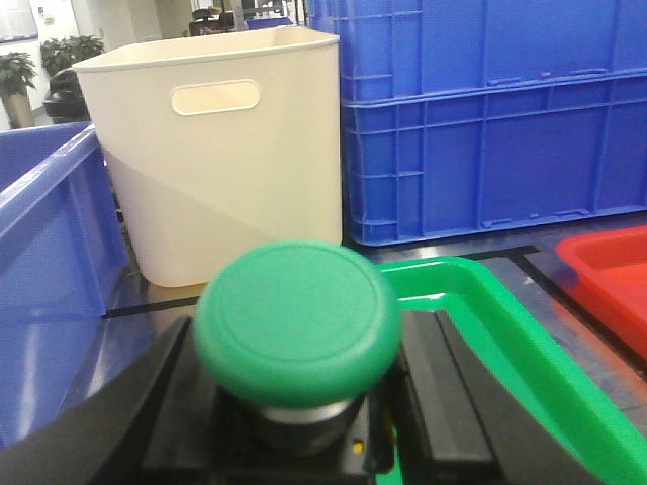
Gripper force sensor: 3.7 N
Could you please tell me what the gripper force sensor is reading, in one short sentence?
The gripper force sensor reads 3.7 N.

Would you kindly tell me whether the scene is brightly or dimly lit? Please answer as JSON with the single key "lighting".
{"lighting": "bright"}

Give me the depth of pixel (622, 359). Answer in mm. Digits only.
371

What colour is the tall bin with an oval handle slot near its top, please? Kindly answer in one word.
Cream

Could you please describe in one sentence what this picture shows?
A rounded green dome on a dark mount is in the foreground, with several plastic bins and trays in different colours around and behind it on a dark surface.

